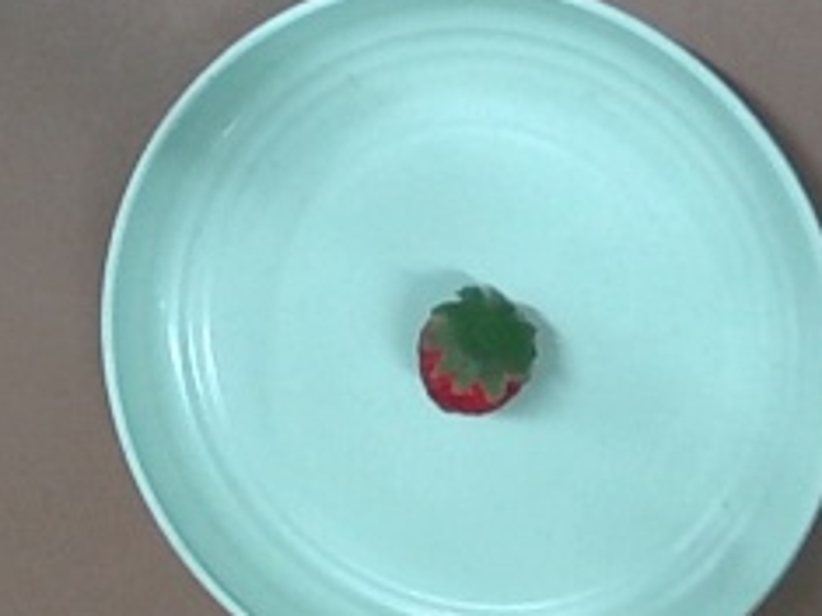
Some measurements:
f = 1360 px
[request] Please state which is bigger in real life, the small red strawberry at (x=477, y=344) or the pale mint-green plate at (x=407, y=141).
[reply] The pale mint-green plate
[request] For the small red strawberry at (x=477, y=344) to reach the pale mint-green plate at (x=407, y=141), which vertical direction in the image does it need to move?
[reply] Up
